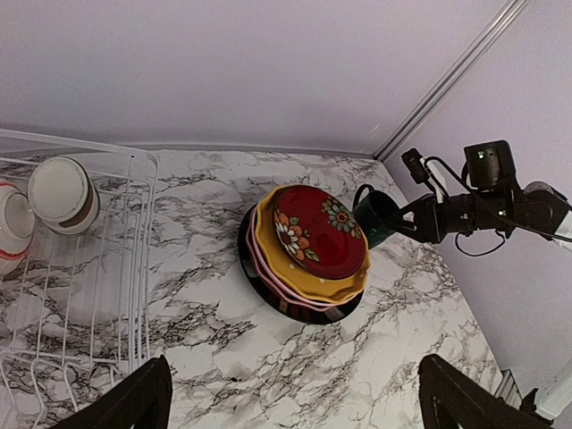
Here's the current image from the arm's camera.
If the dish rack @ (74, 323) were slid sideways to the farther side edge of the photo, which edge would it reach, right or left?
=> right
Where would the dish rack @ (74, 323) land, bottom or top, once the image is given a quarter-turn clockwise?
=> top
